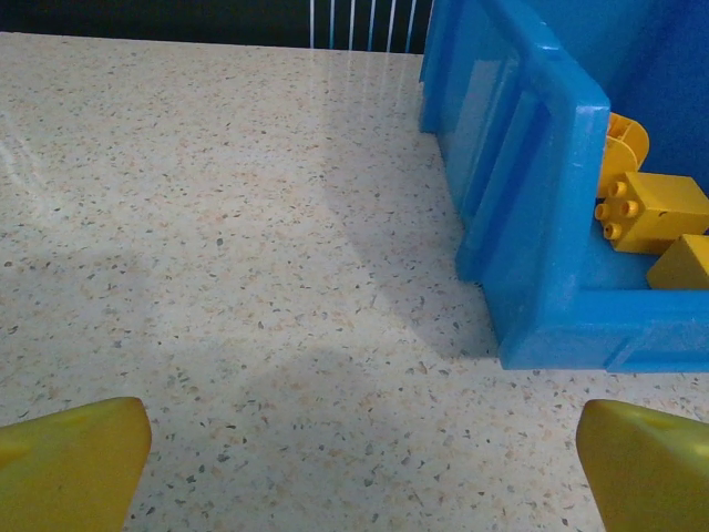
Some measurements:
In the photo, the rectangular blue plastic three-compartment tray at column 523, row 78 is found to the right of the gripper.
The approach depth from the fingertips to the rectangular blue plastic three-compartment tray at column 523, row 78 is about 0.093 m.
